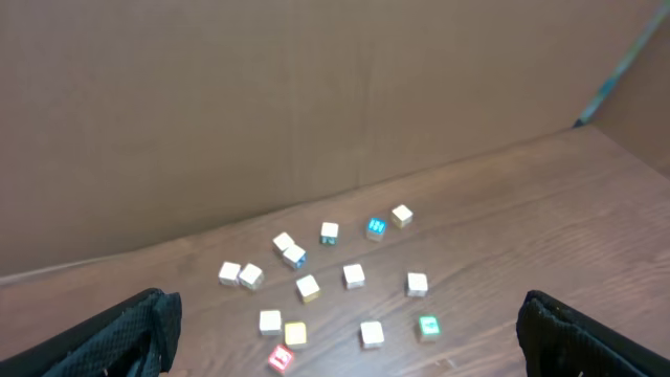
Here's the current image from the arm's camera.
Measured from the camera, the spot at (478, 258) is 67.2cm away.
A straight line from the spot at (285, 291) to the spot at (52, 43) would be 48.2cm long.
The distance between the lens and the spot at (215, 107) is 52.1cm.
